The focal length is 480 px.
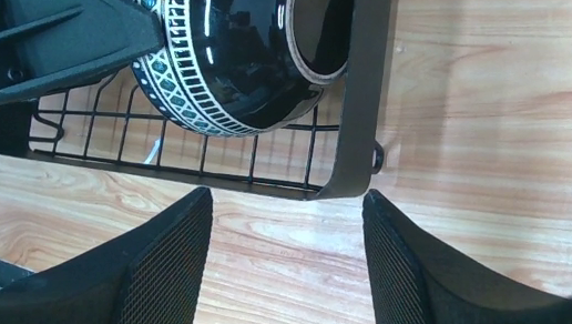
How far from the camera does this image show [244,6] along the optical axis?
0.571 ft

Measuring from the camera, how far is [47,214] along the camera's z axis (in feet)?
1.323

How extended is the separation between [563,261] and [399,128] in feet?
0.332

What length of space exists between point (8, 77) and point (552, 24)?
246 mm

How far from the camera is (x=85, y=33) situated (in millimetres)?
184

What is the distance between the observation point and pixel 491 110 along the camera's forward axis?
0.234 metres

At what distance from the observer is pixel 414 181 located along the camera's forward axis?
9.95 inches

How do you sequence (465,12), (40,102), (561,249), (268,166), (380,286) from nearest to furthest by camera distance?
(380,286)
(561,249)
(465,12)
(268,166)
(40,102)

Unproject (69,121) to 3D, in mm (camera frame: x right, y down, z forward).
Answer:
(-177, -34, 394)

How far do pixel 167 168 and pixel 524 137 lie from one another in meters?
0.220

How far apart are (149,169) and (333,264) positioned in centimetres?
13.1

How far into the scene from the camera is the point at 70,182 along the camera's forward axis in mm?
390

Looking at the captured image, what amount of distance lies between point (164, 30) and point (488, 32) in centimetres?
16.1

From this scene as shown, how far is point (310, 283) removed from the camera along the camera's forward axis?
28.1 centimetres

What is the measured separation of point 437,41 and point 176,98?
0.143m

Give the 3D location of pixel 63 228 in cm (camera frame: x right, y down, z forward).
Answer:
(-17.8, 5.2, 39.3)

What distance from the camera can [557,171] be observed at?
0.219 meters

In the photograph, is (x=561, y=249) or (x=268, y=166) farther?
(x=268, y=166)

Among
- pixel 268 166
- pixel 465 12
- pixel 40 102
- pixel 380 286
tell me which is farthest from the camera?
pixel 40 102

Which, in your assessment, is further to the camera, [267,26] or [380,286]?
[267,26]

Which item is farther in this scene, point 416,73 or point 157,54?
point 416,73

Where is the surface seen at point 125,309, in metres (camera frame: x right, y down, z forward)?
(-0.026, 0.024, 0.080)

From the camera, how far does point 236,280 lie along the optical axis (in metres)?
0.306
